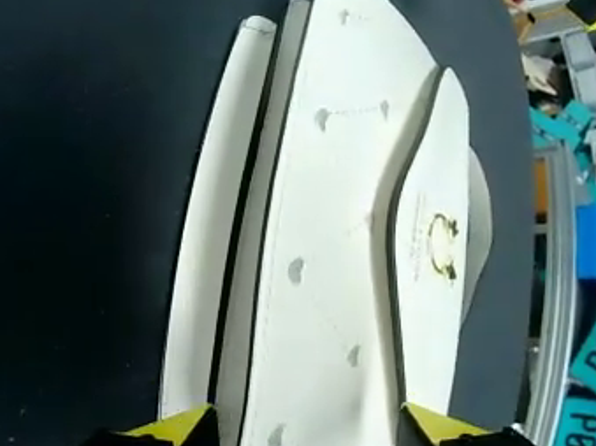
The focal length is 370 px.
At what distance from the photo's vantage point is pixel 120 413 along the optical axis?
11.3cm

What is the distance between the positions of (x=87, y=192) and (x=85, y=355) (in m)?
0.058

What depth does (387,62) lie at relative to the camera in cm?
14.0

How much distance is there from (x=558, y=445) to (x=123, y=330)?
0.984 metres

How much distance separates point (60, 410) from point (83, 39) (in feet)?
0.463

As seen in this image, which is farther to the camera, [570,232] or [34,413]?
[570,232]

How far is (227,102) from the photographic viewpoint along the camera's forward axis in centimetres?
15.6

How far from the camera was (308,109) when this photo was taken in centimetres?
11.1

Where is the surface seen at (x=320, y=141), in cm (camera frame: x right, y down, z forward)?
(0.7, -2.5, 11.3)

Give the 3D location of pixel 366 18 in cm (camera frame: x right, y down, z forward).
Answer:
(2.7, -8.4, 13.3)

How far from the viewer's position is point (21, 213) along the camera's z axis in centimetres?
10.2

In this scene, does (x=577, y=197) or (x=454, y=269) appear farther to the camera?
(x=577, y=197)

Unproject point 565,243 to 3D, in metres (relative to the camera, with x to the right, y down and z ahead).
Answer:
(0.651, 0.029, 0.740)

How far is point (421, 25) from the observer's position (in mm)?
285

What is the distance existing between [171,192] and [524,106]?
538 mm

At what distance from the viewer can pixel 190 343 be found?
0.134 meters

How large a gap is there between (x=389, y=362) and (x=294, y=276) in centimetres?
5.7

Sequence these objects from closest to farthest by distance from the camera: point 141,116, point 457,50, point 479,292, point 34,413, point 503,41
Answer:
point 34,413 → point 141,116 → point 479,292 → point 457,50 → point 503,41

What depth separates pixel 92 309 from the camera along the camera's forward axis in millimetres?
114

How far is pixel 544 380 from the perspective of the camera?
67.9 cm

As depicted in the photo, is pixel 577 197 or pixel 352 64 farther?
pixel 577 197

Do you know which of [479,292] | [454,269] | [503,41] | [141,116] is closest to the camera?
[141,116]

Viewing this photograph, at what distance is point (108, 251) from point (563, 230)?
0.957 metres
